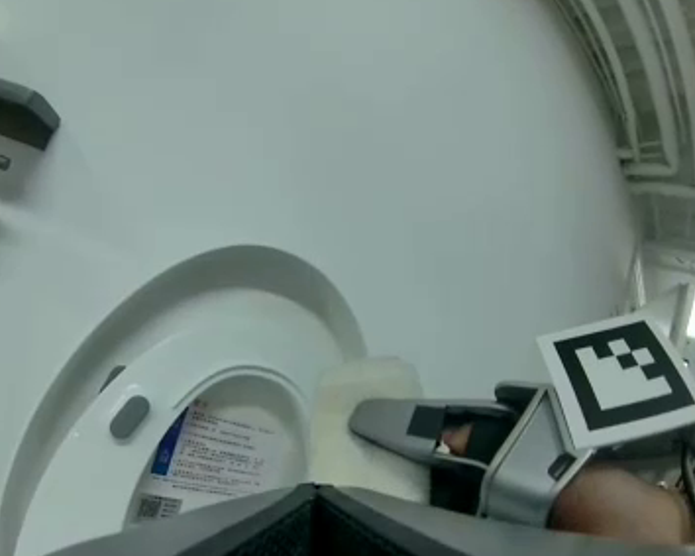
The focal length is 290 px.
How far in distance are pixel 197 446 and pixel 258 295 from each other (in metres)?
0.178

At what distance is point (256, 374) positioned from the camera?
262mm

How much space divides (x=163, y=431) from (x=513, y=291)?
914mm

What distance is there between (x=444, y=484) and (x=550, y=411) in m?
0.081

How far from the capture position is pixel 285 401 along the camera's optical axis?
1.030 feet

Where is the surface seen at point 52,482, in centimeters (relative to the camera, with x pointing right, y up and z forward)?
(-21.4, -13.7, 11.8)

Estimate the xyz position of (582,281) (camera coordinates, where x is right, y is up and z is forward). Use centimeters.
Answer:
(103.8, 2.8, 117.1)

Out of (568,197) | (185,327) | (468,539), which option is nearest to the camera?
(468,539)

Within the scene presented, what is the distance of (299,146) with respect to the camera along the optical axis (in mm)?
472

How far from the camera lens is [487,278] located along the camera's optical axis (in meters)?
0.760

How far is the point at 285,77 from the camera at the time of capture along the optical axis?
1.483 ft

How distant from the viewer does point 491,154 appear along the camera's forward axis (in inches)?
29.04

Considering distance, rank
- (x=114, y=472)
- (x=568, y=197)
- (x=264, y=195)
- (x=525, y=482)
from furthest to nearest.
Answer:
(x=568, y=197) > (x=264, y=195) > (x=114, y=472) > (x=525, y=482)

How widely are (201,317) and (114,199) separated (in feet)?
0.759

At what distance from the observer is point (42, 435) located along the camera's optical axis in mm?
127

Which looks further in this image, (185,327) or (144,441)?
(185,327)

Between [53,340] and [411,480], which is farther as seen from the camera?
[53,340]

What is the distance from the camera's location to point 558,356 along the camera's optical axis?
126mm

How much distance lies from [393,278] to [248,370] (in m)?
0.390

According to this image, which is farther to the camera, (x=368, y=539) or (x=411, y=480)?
(x=411, y=480)

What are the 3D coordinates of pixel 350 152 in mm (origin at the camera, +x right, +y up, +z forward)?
(8, 221, 521)

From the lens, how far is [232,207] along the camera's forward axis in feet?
1.383

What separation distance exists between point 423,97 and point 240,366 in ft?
2.099
